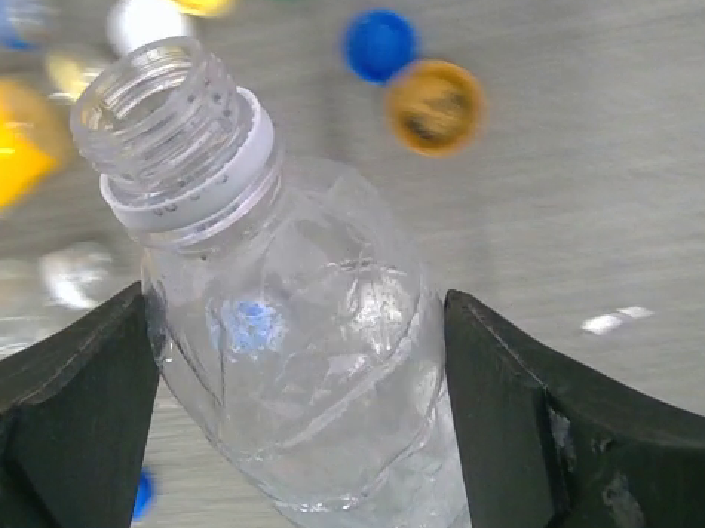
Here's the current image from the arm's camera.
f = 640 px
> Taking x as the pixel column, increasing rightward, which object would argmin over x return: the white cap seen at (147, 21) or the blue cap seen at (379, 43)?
the white cap
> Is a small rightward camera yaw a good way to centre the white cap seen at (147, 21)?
no
